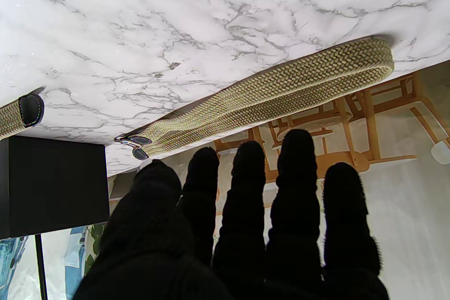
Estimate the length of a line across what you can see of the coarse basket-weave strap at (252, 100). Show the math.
Actual span: about 40.7 cm
Edges: (132, 141), (391, 53)
Span in pixels = sqrt((391 - 132)^2 + (141 - 53)^2) = 274 px
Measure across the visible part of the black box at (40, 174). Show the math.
Actual span: about 14.3 cm
Edges: (38, 138), (45, 232)
Span in pixels = sqrt((45 - 38)^2 + (232 - 138)^2) = 94 px
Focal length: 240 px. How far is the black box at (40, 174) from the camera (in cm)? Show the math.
Distance = focal length * actual span / span in pixels = 240 * 14.3 / 94 = 36.5 cm
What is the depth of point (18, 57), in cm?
19.3
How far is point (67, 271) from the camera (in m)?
1.66
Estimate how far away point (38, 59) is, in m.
0.20
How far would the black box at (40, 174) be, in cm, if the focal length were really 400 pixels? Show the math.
Distance = focal length * actual span / span in pixels = 400 * 14.3 / 94 = 60.9 cm
